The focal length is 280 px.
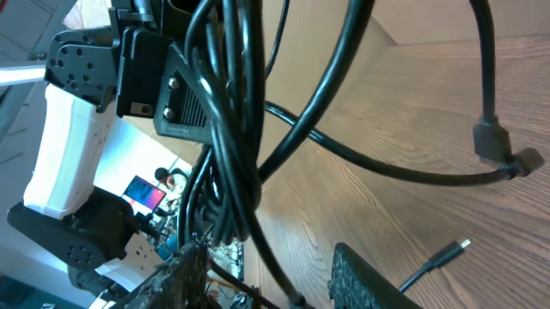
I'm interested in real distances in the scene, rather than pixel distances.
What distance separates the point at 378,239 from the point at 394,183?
0.114 m

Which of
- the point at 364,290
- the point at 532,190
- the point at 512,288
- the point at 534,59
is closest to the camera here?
the point at 364,290

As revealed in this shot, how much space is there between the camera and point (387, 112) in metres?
0.695

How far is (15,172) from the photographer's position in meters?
3.611

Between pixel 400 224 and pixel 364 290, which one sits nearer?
pixel 364 290

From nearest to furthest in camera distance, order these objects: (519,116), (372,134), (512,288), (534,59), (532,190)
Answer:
(512,288) < (532,190) < (519,116) < (534,59) < (372,134)

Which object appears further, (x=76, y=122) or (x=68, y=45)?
(x=76, y=122)

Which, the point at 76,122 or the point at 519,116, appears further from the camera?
the point at 519,116

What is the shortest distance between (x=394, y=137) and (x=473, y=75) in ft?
0.594

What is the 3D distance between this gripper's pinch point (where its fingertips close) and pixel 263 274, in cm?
68.1

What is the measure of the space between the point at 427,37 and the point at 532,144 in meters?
0.458

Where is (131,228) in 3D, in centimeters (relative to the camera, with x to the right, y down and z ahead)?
(-21.7, 11.6, 42.4)

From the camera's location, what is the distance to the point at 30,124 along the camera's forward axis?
11.378 feet

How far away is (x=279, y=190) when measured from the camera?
3.142 feet

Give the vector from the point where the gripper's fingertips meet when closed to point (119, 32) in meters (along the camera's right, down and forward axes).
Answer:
(-0.136, -0.143, 0.152)

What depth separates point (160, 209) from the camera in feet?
9.306

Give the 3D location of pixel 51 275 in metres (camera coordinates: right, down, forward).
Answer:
(-3.119, 1.724, 3.904)

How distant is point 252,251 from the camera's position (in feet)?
2.793

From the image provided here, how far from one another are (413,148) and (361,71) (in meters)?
0.497

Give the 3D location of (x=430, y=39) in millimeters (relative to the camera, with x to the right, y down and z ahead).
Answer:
(404, -290, 708)

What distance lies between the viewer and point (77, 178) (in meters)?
0.338

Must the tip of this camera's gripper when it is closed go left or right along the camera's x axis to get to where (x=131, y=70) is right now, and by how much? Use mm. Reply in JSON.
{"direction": "left", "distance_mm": 95}

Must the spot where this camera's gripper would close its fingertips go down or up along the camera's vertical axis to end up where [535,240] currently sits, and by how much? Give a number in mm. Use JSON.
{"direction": "down", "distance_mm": 60}

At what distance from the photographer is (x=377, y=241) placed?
47.5cm

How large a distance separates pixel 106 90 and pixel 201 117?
0.152 meters

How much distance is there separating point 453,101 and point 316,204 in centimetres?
37.3

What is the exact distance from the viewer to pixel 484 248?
13.22 inches
